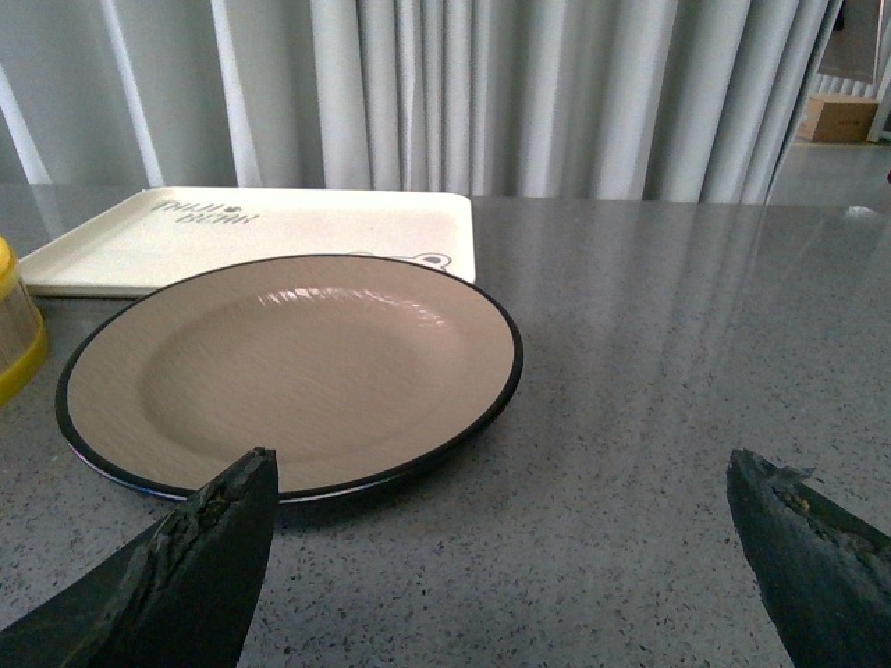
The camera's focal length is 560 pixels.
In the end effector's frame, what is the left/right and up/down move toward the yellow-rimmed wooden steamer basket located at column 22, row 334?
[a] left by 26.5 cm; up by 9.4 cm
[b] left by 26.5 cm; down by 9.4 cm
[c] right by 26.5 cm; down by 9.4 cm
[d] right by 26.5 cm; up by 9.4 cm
b
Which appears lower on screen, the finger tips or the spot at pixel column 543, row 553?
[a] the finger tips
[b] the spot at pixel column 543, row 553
b
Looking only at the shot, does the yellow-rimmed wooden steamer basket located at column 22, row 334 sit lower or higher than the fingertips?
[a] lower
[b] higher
b
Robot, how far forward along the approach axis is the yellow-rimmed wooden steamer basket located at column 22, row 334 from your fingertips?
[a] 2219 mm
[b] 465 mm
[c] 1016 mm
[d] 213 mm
d
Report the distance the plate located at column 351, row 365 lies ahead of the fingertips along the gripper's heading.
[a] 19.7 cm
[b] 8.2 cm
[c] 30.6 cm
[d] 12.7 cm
a
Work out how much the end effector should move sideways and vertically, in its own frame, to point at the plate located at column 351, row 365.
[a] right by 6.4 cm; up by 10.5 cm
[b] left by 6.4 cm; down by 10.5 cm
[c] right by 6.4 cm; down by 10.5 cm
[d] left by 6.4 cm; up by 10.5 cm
b
